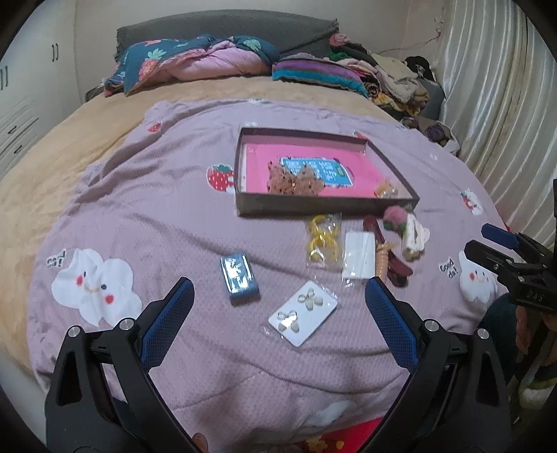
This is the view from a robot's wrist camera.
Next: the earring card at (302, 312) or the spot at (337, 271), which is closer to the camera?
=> The earring card at (302, 312)
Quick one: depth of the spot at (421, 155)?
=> 53.6 centimetres
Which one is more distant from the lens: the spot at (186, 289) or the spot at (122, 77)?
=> The spot at (122, 77)
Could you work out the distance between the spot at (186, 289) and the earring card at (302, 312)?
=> 13.2 centimetres
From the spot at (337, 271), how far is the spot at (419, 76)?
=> 230.9 centimetres
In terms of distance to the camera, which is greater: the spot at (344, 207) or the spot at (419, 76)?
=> The spot at (419, 76)
